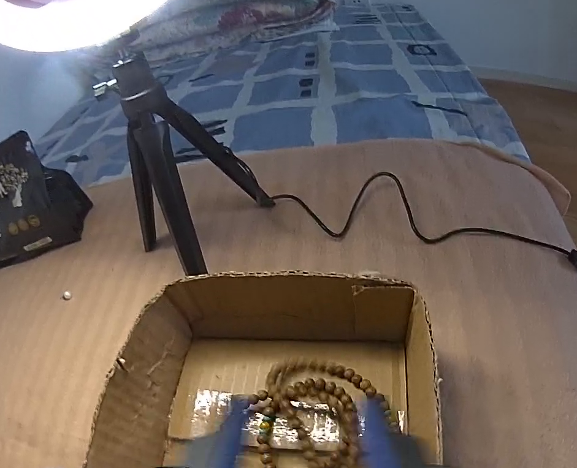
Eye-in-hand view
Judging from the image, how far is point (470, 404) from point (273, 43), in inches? My estimate is 34.7 in.
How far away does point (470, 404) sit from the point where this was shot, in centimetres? Somewhere near 19.6 cm.
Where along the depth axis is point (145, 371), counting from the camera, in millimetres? Its depth is about 212 mm.
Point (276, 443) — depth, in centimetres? It's 19.4 cm away.
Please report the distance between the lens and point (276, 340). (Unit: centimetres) Roughly 24.9 cm from the viewpoint.
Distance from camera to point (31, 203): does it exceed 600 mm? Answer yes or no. no
